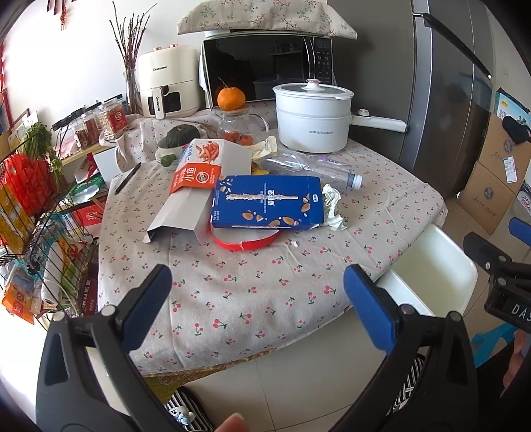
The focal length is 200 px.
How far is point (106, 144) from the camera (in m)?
0.59
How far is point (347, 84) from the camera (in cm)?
74.2
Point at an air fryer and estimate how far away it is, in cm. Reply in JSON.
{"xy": [166, 80], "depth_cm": 55.8}
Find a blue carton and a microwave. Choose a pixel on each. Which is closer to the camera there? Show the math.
Blue carton: at (265, 208), depth ≈ 32.0 cm
Microwave: at (265, 66), depth ≈ 55.3 cm
Comparison: 32.0 < 55.3
Closer to the camera: blue carton
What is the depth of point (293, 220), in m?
0.31
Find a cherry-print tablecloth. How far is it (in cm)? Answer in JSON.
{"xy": [249, 292], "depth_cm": 25.3}
